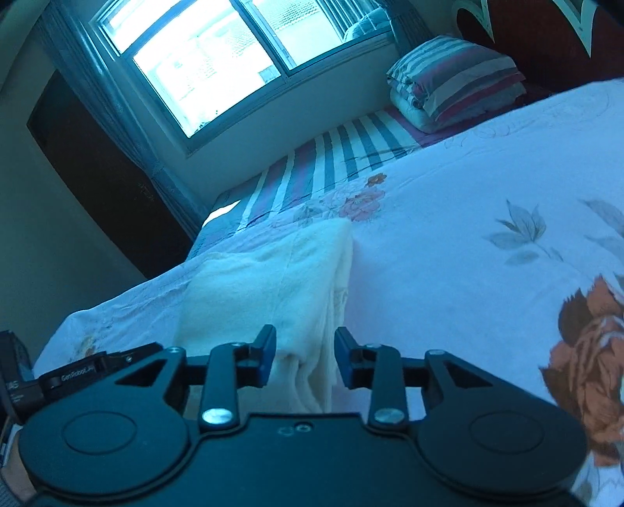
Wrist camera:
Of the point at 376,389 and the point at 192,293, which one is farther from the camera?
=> the point at 192,293
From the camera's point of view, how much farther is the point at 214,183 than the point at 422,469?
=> about 189.7 centimetres
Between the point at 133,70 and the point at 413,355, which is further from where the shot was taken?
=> the point at 133,70
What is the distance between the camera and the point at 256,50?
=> about 145.3 centimetres
